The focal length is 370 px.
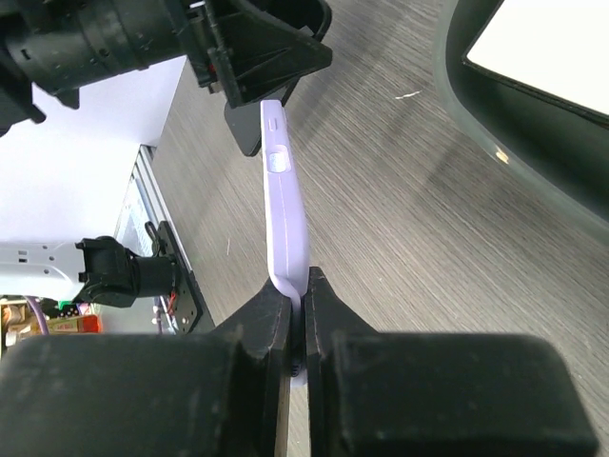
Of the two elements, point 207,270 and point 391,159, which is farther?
point 207,270

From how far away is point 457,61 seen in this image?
0.648 feet

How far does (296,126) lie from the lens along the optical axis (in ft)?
1.270

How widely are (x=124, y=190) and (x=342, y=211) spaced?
646 millimetres

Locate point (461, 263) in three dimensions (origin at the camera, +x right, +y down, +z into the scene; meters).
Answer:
(0.105, 0.024, 0.252)

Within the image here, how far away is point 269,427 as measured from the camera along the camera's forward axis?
0.064m

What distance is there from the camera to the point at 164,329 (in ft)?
2.058

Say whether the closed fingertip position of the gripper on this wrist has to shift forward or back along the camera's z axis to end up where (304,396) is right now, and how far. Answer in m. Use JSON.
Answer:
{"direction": "back", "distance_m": 0.096}

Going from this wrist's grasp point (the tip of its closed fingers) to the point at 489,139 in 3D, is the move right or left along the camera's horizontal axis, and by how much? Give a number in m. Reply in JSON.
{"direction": "right", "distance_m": 0.092}

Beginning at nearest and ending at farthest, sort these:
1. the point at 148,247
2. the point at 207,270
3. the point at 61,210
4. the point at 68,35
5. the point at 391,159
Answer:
the point at 68,35 < the point at 391,159 < the point at 207,270 < the point at 148,247 < the point at 61,210

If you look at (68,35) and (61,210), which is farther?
(61,210)

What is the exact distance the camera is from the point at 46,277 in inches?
17.35

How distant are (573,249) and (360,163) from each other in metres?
0.169

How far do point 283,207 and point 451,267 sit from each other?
7.05 inches

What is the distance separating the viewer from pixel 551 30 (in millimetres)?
161

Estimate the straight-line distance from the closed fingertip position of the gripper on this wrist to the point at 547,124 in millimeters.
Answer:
147

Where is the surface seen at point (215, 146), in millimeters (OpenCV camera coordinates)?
(-126, -114, 517)

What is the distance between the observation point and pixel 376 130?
310 millimetres

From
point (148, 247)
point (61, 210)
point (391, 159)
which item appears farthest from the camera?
point (61, 210)

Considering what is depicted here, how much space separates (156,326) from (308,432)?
2.170 ft

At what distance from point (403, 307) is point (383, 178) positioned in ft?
0.338

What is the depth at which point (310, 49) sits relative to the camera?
269 millimetres

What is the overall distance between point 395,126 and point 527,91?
0.436ft

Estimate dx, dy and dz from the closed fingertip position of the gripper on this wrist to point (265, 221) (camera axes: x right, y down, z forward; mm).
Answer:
(-42, -26, 275)

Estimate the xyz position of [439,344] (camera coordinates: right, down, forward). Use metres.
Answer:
(0.012, 0.010, 0.034)

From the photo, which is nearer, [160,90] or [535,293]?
[535,293]

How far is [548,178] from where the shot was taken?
162 mm
